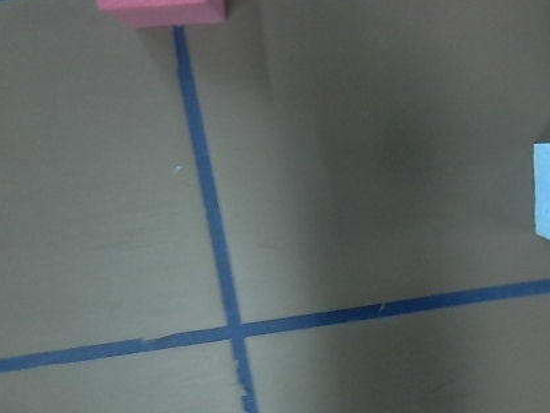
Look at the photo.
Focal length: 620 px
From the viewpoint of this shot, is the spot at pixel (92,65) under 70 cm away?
yep

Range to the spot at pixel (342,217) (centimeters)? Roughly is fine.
41 cm

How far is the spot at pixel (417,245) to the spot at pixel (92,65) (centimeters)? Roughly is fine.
24 cm

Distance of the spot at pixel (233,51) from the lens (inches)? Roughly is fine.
16 in

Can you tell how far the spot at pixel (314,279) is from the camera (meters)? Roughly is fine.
0.41 m

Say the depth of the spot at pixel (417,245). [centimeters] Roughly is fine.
41 cm

